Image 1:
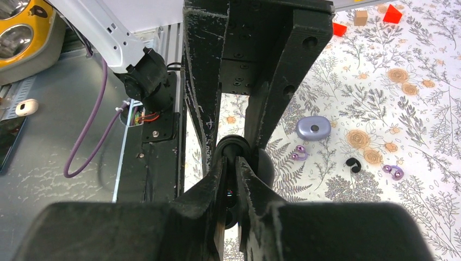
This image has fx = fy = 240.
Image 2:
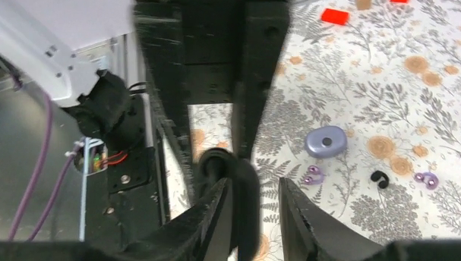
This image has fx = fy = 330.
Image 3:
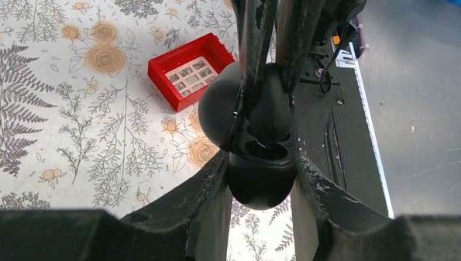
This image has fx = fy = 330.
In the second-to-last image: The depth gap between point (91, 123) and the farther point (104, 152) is 104 millimeters.
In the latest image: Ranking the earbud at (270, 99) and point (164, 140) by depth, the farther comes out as point (164, 140).
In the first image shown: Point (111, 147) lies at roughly 523 millimeters from the camera.
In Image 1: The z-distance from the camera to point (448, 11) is 555 millimeters.
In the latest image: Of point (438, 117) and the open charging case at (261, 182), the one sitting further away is point (438, 117).
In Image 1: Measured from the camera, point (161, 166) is 475 millimeters away.
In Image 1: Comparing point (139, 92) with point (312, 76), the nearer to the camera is point (139, 92).
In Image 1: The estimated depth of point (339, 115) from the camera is 467 millimeters.
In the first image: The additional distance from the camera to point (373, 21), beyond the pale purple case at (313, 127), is 144 millimeters.
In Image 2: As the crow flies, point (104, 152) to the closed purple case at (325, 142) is 384 millimeters.
